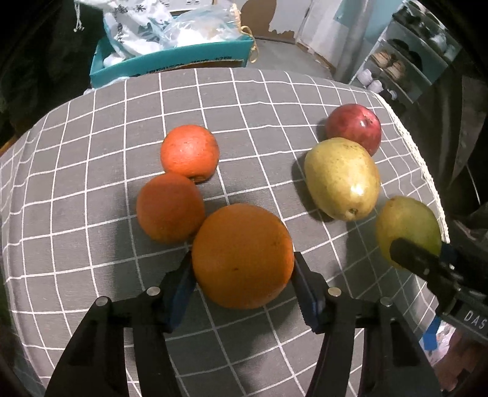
[INFO] deeper object, the teal box at 173,58 vs the big round orange at 243,259: The teal box
[INFO] the big round orange at 243,259 width, estimated: 54 millimeters
